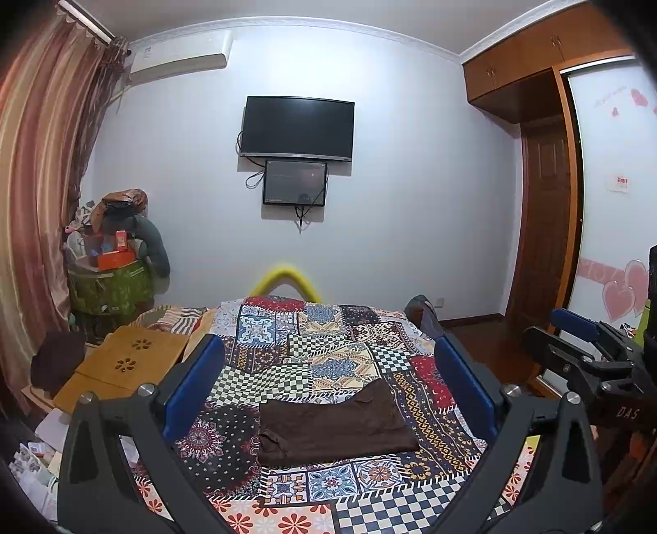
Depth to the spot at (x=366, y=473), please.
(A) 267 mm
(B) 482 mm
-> A
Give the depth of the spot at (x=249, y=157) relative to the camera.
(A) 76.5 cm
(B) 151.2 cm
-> B
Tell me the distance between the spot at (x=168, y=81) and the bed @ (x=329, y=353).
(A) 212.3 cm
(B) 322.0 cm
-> A
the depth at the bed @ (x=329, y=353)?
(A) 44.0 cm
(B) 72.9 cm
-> B
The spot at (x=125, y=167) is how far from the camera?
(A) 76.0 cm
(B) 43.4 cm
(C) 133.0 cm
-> C
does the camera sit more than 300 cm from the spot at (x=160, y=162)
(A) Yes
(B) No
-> B
